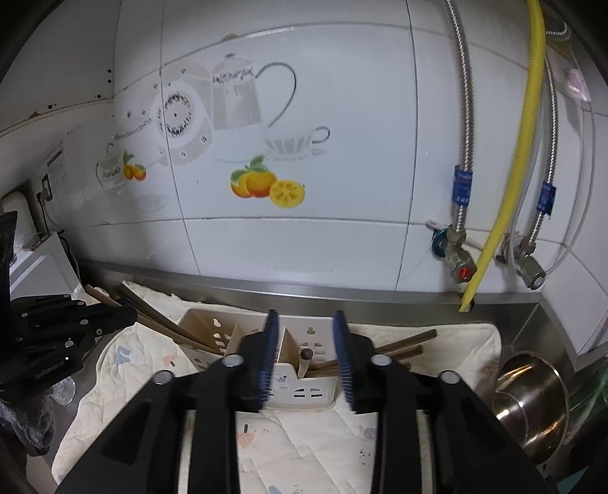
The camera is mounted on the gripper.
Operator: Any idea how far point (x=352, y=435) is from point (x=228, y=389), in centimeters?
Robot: ~28.4 centimeters
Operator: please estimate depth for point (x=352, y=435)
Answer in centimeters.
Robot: 24.9 centimeters, roughly.
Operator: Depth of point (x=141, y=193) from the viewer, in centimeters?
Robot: It's roughly 32.4 centimeters from the lens.
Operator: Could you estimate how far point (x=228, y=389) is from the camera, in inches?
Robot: Approximately 2.6 inches.
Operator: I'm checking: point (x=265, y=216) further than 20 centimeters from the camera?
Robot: Yes
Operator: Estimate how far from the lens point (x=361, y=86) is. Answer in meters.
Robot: Its depth is about 0.199 meters.
